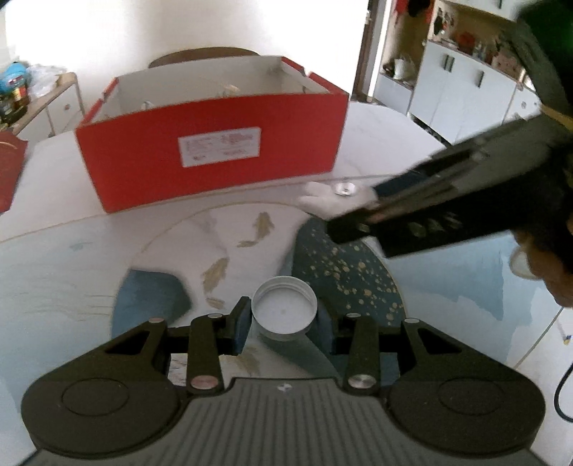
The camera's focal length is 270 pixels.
The surface at (389, 368) and the surface at (371, 80): which one is nearer to the camera? Tell me briefly.
=> The surface at (389, 368) is in front.
What's the range from the camera to the surface at (115, 223)? Tell me briefly.
=> Somewhere near 24.7 centimetres.
So how far away from us is the surface at (473, 94) in this picture? Tell me briefly.
=> It's 146.3 centimetres away.
Estimate how far from the lens the surface at (183, 308) is. Tell me briefly.
=> I'd estimate 19.5 centimetres.
Guess how far the surface at (153, 213) is from the lens. Tell me briefly.
=> Looks like 26.1 centimetres.
Please tell me the depth of the surface at (77, 335) as seen from the camera. Tell me briefly.
=> I'd estimate 16.3 centimetres.
